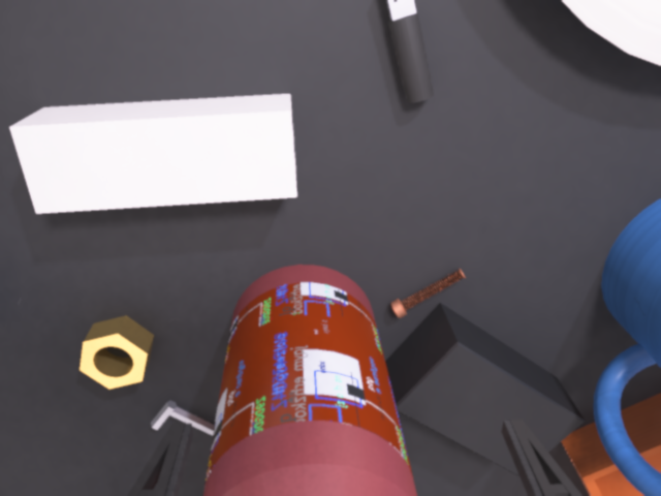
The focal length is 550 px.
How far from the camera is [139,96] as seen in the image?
19.7 cm

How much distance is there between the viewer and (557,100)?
0.681 ft

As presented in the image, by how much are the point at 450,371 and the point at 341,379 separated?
71 mm

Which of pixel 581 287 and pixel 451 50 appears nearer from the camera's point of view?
pixel 451 50

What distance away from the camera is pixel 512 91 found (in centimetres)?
20.5

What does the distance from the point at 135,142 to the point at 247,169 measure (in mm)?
36

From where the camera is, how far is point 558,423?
0.791ft

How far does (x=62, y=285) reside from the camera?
229mm

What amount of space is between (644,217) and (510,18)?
0.10 meters

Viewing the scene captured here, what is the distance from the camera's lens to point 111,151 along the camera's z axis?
7.00 inches

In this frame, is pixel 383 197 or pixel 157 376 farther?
pixel 157 376

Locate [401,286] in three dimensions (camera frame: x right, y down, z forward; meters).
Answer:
(0.031, 0.017, 0.240)

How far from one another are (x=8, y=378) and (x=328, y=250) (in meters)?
0.16

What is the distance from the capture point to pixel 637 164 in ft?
0.73

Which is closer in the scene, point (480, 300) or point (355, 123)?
point (355, 123)

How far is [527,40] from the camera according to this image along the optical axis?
19.7 centimetres

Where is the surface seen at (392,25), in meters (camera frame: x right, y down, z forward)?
(0.021, -0.074, 0.184)
